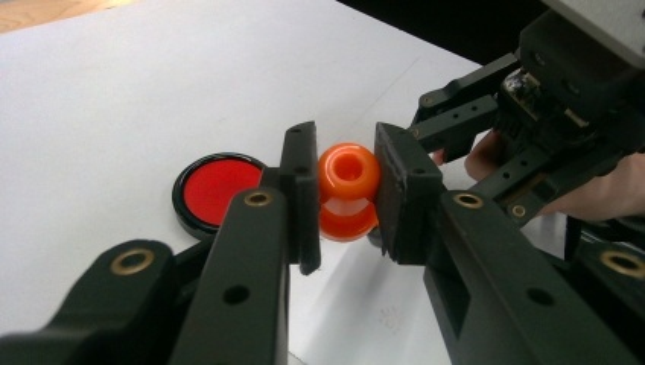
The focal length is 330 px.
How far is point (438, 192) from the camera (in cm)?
8.2
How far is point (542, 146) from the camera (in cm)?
15.4
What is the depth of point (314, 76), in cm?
34.7
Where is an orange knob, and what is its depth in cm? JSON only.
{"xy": [347, 163], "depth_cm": 10.4}
